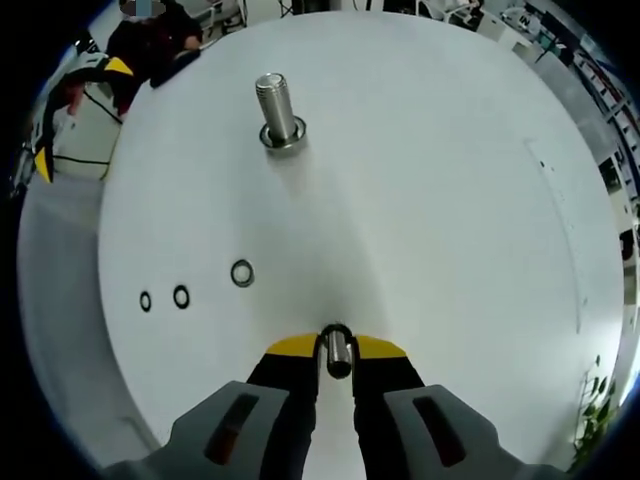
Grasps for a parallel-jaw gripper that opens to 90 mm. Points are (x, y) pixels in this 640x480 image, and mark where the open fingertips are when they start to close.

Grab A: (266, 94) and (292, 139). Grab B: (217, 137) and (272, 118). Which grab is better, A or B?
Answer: A

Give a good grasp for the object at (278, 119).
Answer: [[249, 123], [307, 105]]

